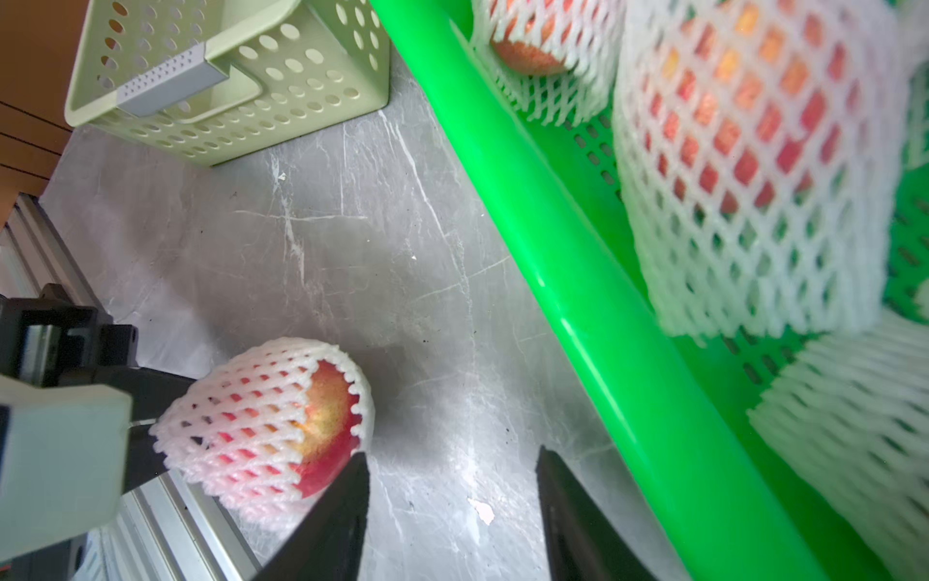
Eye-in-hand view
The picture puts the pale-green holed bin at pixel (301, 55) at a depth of 6.8 inches.
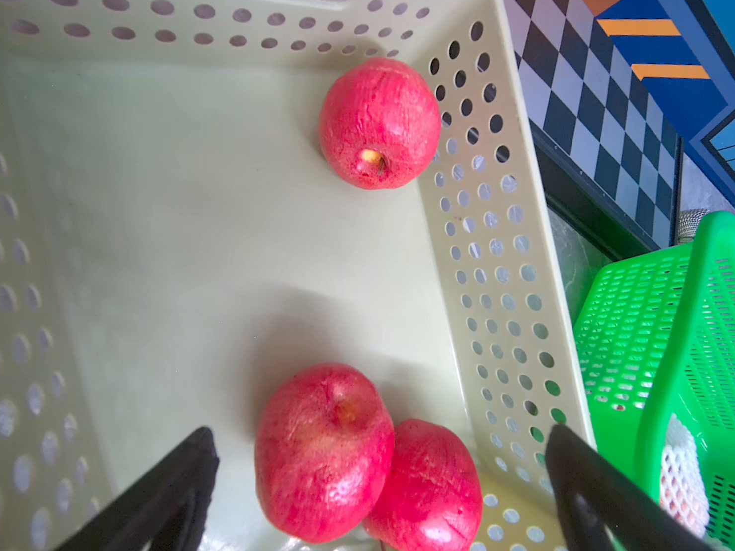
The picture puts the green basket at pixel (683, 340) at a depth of 7.7 inches.
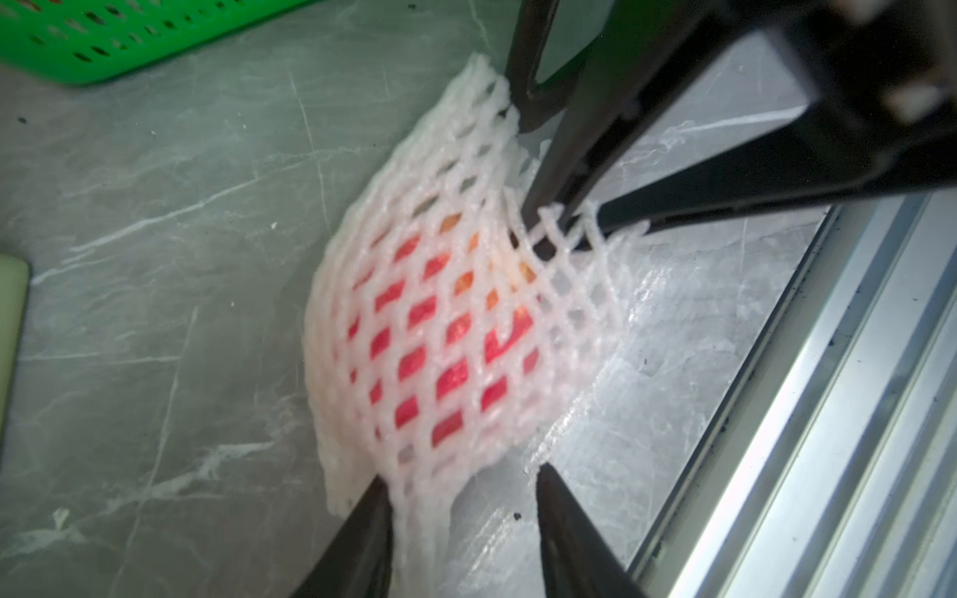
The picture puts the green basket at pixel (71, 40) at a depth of 5.1 inches.
